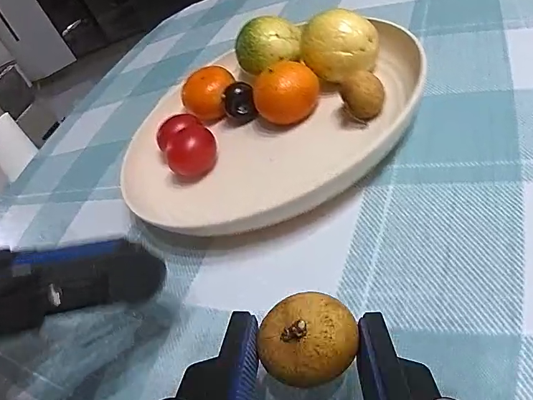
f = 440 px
1. Would light from a torch held at the small brown fruit seen at (362, 93) have to travel left or right across the picture to reach the dark plum seen at (239, 100)?
left
2. One person says the green fruit seen at (267, 43) is left of the small brown fruit seen at (362, 93) in the camera view; another says right. Which word did the mistaken person use: left or right?
right
